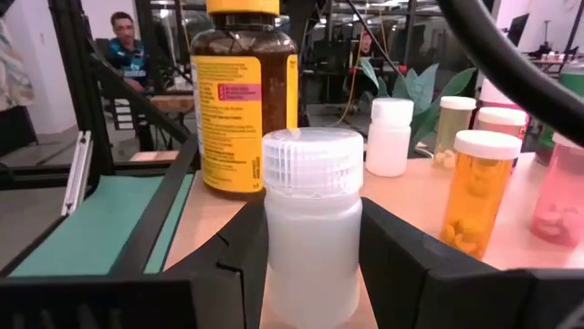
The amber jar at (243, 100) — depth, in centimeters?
17.6 cm
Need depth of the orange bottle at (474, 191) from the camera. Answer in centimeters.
14.0 cm
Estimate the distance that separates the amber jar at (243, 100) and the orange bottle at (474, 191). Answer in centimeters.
13.1 cm
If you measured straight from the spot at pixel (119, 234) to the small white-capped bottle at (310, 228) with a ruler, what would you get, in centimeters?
41.3 cm
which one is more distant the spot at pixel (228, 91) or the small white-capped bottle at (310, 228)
The spot at pixel (228, 91)
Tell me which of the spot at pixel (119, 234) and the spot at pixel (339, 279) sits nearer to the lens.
The spot at pixel (339, 279)
